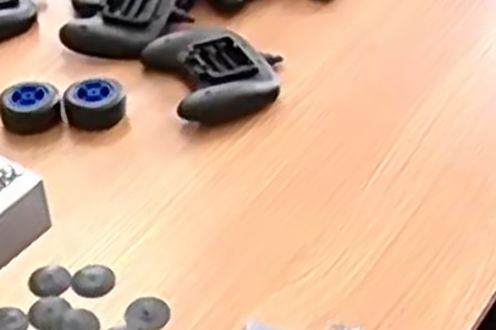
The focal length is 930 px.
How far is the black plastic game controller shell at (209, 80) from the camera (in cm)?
82.5
